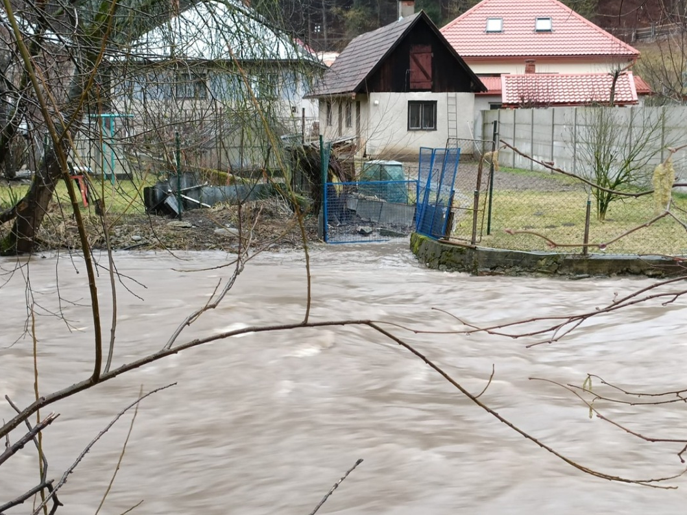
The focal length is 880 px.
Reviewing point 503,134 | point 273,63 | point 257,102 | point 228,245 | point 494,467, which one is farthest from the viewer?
point 503,134

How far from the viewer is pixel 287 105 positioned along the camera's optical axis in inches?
575

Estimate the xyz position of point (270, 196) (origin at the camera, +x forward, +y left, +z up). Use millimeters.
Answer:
(16029, 1326, 1107)

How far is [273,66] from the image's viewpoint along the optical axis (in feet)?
37.4

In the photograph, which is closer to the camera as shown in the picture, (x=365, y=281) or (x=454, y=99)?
(x=365, y=281)

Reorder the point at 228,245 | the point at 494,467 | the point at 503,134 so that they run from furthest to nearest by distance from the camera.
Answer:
the point at 503,134, the point at 228,245, the point at 494,467

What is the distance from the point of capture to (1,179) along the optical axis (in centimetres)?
1283

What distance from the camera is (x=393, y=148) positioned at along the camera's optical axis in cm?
3034

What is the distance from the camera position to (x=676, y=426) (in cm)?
639

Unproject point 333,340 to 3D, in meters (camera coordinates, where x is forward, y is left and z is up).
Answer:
(8.86, 0.10, -0.83)

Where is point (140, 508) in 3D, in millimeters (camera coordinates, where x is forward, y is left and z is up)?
(5314, 1231, -1524)

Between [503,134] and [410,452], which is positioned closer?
[410,452]

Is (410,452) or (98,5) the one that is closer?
(410,452)

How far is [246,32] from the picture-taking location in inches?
421

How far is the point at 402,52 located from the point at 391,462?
2700cm

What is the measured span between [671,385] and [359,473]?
329 cm

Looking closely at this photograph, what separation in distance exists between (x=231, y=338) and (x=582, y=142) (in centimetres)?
1197

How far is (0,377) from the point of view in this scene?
7892 mm

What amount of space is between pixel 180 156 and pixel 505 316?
6.36 metres

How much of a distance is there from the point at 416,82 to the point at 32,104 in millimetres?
28148

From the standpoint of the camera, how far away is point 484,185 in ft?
70.5

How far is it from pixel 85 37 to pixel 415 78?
88.8 feet

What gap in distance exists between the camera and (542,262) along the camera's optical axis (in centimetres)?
1162
